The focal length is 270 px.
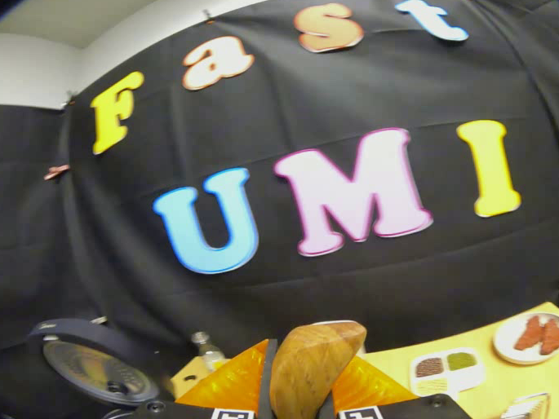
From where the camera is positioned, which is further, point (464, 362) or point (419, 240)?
point (419, 240)

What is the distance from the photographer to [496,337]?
39.7 cm

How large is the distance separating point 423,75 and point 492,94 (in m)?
0.259

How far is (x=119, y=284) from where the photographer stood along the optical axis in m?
0.866

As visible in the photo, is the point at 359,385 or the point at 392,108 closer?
the point at 359,385

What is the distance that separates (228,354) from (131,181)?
764 mm

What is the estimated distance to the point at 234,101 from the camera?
69.2cm

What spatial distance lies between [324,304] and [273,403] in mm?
646

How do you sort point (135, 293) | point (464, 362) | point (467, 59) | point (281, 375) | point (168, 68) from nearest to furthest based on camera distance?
point (281, 375) < point (464, 362) < point (467, 59) < point (168, 68) < point (135, 293)

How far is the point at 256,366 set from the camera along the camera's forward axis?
0.094 m

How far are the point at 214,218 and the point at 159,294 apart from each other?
1.360 ft

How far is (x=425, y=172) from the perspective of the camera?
1.936ft

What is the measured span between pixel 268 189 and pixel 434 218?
1.479ft

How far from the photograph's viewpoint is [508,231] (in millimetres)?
545

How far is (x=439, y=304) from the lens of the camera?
594 millimetres

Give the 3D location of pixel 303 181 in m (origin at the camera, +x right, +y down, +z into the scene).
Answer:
(0.061, -0.081, 0.651)

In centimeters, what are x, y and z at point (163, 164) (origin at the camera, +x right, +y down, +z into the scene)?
(-37.3, -16.8, 76.8)

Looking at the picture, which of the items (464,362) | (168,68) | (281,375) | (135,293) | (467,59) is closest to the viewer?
(281,375)

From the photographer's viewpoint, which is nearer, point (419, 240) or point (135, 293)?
point (419, 240)

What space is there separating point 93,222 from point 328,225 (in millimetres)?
919

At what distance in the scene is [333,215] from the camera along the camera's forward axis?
642 mm

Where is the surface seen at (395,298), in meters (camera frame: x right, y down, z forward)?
(0.314, 0.273, 0.618)

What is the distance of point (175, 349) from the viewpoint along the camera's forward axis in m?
0.853
